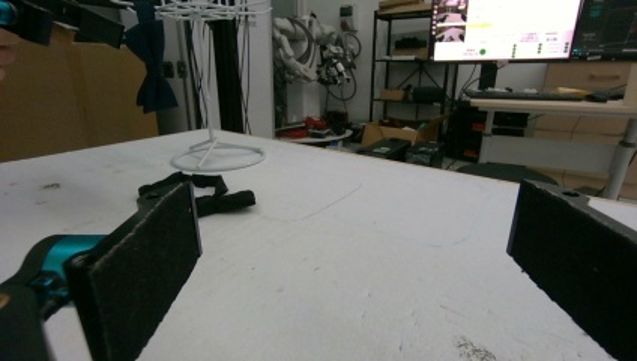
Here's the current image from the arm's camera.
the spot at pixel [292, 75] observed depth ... 9.3 ft
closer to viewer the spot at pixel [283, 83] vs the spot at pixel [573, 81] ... the spot at pixel [573, 81]
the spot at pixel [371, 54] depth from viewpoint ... 10.6 ft
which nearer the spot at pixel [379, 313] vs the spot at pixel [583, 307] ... the spot at pixel [583, 307]
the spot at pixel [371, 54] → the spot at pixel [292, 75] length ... 3.0 ft
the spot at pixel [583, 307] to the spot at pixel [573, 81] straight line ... 8.1 ft
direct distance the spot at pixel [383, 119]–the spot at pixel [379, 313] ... 9.7 ft
